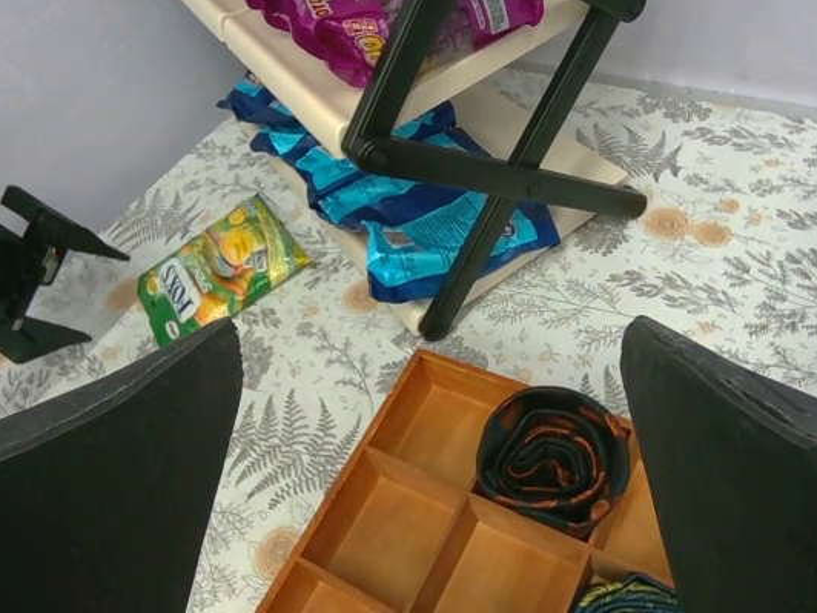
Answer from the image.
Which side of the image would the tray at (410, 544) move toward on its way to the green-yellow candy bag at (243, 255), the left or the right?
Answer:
left
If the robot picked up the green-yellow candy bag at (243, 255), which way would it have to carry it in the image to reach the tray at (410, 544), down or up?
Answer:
down
